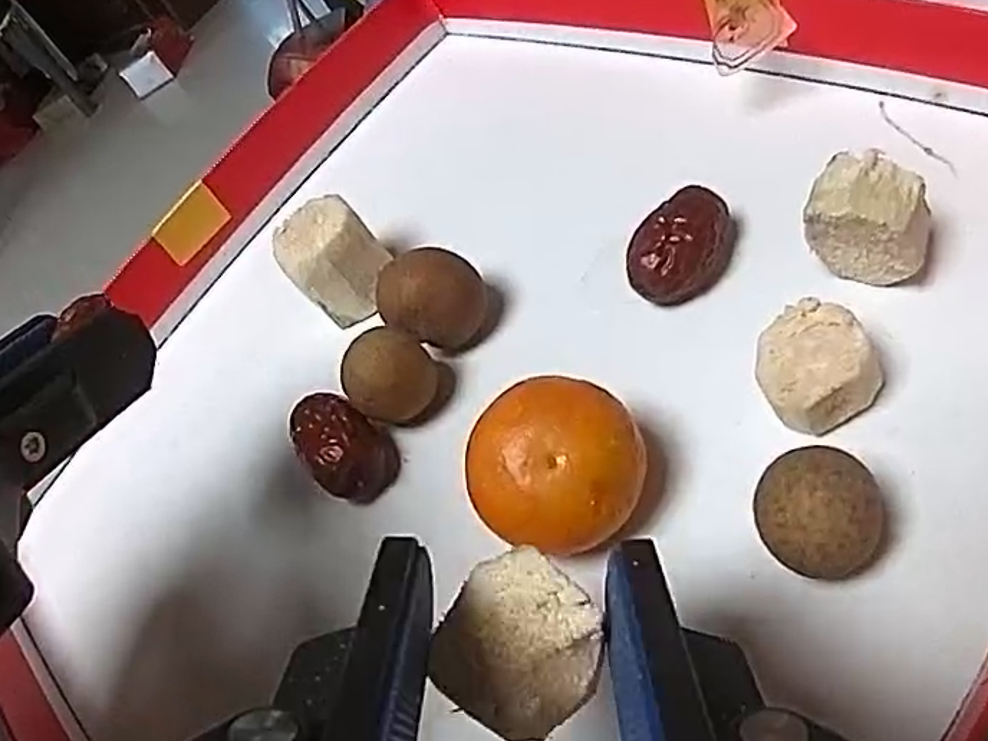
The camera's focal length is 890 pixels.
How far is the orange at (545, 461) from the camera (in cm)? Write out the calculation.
Physical size ≈ 3.2 cm
Endpoints: (468, 441), (641, 487)
Size in pixels = √((641 - 468)² + (487 - 441)²) = 179 px
Depth = focal length × physical size / size in pixels = 890 × 3.2 / 179 = 15.9 cm
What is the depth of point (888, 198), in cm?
15.7
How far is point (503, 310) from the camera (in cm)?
21.5
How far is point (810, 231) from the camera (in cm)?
16.9
